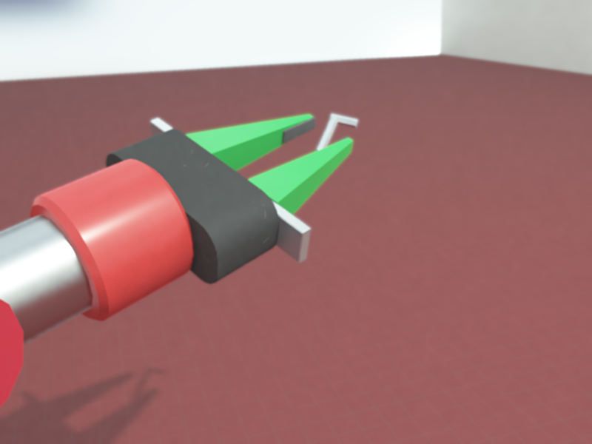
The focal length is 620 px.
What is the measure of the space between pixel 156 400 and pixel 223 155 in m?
0.42

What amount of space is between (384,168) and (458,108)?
92.4 centimetres

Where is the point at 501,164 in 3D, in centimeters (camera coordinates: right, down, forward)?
(51.9, -14.5, 156.9)

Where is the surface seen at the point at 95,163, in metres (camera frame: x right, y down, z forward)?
(-0.553, -0.162, 1.709)

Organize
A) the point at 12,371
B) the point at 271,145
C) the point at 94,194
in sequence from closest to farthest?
1. the point at 12,371
2. the point at 94,194
3. the point at 271,145

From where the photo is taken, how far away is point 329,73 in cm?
354.3

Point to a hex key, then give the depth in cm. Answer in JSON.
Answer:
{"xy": [331, 126], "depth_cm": 39.1}

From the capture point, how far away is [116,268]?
26.9cm

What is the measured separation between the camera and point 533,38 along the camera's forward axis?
3561 mm

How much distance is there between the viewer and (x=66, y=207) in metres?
0.27

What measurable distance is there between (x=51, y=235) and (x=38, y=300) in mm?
28

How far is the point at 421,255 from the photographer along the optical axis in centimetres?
103.8

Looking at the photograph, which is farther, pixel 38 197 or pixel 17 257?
pixel 38 197

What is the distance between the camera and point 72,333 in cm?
82.7

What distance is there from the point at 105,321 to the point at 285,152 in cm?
99.9

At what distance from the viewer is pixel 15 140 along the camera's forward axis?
2034 millimetres

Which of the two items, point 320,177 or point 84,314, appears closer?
point 84,314

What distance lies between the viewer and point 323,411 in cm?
65.6
